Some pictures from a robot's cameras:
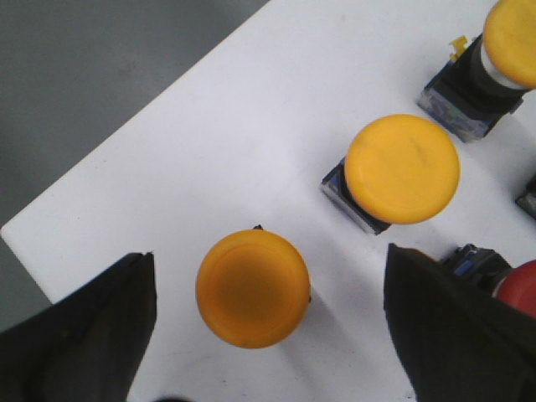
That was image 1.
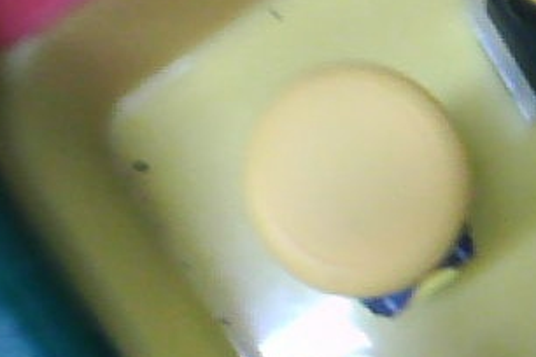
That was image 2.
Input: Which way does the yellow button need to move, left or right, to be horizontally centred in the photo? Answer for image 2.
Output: left
